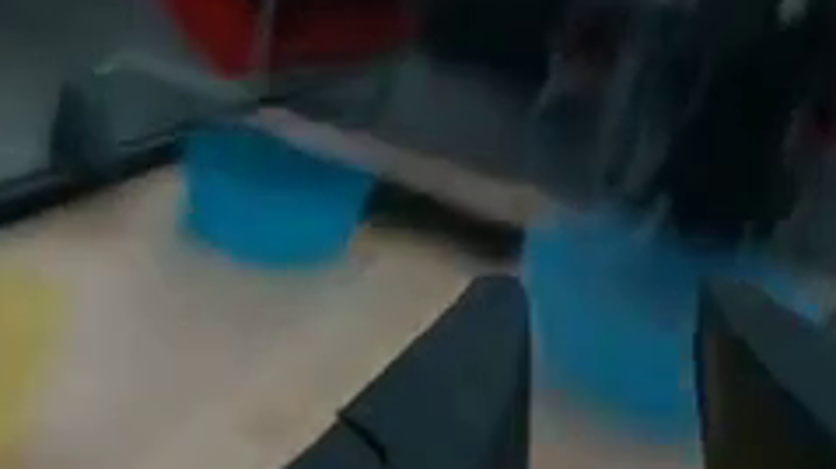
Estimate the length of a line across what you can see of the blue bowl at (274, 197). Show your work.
Physical size ≈ 10.7 cm
Edge pixels: (186, 171), (350, 233)
Size in the image = √((350 − 186)² + (233 − 171)²) = 175 px
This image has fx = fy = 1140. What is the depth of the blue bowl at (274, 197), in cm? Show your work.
Distance = focal length × physical size ÷ size in the image = 1140 × 10.7 ÷ 175 = 69.7 cm
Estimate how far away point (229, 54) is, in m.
3.231
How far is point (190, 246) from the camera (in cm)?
67.3
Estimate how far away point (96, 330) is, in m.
0.542
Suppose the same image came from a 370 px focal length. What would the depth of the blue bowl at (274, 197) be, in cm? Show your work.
Distance = focal length × physical size ÷ size in the image = 370 × 10.7 ÷ 175 = 22.6 cm
